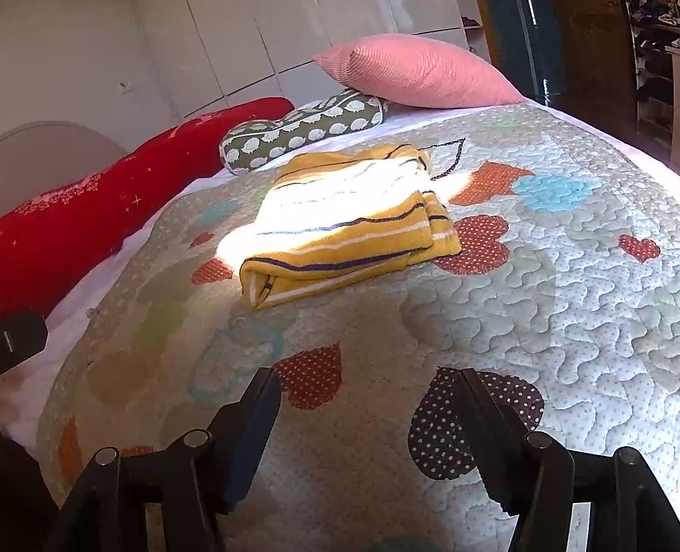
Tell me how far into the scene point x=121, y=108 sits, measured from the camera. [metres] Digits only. 1.59
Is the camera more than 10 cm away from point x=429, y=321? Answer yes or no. Yes.
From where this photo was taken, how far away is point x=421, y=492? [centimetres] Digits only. 14
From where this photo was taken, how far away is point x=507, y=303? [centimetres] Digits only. 22
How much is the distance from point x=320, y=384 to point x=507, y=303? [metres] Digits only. 0.14
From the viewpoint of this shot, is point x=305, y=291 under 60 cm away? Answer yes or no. Yes.
